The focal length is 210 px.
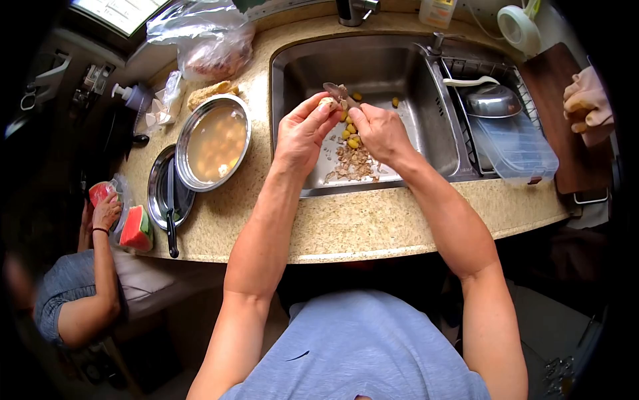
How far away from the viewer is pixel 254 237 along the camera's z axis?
299mm

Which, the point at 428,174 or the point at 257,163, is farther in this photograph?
the point at 257,163

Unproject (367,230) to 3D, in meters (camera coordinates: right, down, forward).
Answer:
(0.092, 0.040, 0.331)

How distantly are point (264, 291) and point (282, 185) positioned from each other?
6.80 inches

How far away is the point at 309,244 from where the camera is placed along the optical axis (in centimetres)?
35.2

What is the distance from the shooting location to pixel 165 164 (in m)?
0.447

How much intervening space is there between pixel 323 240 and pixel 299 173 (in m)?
0.120

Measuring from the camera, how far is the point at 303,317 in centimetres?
36.0

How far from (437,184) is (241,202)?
342 mm

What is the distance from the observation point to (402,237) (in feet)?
1.040

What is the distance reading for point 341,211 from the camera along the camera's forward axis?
0.342 metres

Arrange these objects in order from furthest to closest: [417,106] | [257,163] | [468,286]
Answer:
[417,106] > [257,163] > [468,286]

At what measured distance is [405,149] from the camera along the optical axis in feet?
0.887

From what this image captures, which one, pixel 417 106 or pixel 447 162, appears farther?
pixel 417 106

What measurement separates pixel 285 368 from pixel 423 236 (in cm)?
29.1

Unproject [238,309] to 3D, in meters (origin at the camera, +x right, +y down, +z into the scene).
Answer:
(-0.110, 0.151, 0.264)

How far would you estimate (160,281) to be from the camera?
53.0 centimetres

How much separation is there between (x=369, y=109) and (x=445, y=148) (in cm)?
23.1

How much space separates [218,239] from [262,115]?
27.0 centimetres

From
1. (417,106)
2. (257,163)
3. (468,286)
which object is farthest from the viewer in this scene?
(417,106)

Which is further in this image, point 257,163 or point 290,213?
point 257,163

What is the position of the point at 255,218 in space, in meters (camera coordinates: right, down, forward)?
(-0.086, 0.019, 0.303)

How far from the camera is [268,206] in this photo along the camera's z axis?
0.302 metres
